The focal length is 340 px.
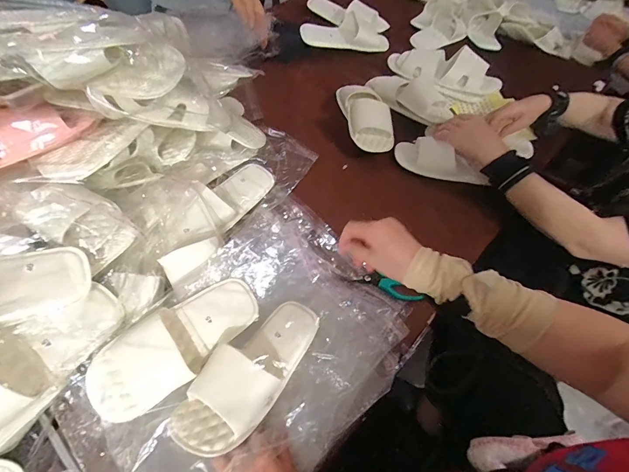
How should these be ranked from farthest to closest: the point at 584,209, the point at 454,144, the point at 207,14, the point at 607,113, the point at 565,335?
the point at 207,14 > the point at 607,113 > the point at 454,144 > the point at 584,209 > the point at 565,335

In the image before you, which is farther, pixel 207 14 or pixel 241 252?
pixel 207 14

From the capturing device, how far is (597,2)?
1478 mm

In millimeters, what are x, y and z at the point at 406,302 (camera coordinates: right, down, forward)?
(150, 109, 564)

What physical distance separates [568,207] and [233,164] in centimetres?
63.1

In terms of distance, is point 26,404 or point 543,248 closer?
point 26,404

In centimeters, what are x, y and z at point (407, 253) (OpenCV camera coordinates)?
(11.1, 2.0, 40.8)

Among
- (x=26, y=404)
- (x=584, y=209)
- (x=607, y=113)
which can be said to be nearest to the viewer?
(x=26, y=404)

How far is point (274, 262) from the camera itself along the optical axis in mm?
536

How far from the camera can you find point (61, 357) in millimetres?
434

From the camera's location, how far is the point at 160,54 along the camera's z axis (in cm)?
48.1

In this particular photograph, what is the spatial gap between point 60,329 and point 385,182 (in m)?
0.595

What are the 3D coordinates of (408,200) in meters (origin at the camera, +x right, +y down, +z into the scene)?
(0.194, -0.074, 0.713)

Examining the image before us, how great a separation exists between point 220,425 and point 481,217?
582 millimetres

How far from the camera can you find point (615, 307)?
722 mm

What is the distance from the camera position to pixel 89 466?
0.407 metres

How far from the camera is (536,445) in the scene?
1.406 feet

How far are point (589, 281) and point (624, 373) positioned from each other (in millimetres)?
517

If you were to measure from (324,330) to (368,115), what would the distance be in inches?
18.83

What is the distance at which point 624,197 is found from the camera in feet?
2.313

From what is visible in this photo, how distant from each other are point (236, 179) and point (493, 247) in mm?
617

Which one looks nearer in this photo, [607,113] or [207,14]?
[607,113]

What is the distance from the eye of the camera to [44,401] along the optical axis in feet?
1.306
